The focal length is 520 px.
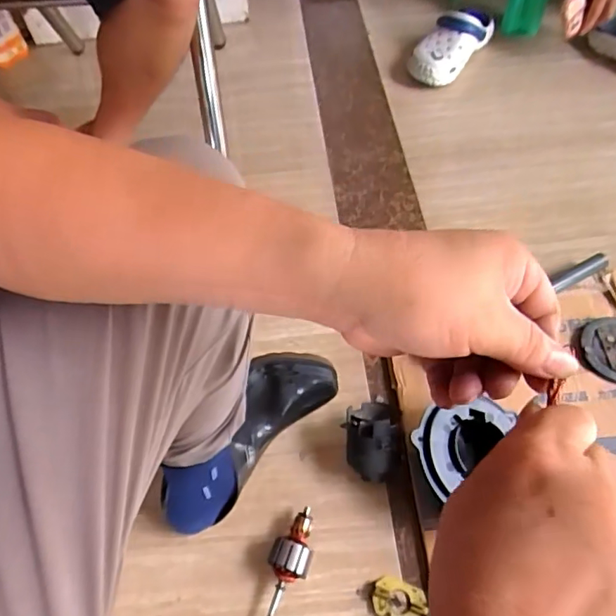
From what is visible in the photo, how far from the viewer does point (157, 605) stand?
62.6cm

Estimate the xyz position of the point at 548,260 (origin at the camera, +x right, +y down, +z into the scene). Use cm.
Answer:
(40.8, -8.0, 89.1)

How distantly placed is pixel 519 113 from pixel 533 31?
1.269ft

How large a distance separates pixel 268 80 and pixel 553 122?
0.65 meters

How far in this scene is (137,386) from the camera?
0.33 metres

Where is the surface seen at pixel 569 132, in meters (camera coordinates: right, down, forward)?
(0.541, -0.363, 1.084)

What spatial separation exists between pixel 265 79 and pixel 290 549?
3.439ft

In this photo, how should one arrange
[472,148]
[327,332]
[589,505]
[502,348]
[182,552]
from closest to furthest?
1. [589,505]
2. [502,348]
3. [182,552]
4. [327,332]
5. [472,148]

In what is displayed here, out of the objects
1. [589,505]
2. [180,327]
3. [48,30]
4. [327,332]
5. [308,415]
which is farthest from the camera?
[48,30]

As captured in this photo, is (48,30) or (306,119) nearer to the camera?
(306,119)

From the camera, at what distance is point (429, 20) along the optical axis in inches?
53.76

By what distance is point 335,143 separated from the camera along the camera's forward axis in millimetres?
1220

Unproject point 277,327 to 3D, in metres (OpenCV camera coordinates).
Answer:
(-0.050, 0.031, 0.842)

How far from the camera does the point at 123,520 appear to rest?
1.136 ft

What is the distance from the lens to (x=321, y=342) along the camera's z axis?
32.26 inches

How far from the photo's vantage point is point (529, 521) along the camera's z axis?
192 millimetres

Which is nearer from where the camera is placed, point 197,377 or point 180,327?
point 180,327

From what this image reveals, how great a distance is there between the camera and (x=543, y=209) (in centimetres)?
97.6

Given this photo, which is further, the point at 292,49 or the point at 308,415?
the point at 292,49

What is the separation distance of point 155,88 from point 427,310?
2.502 feet

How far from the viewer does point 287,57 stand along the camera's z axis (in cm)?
127.7

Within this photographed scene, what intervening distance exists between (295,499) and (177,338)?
430 millimetres

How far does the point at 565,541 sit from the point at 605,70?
1.33 metres
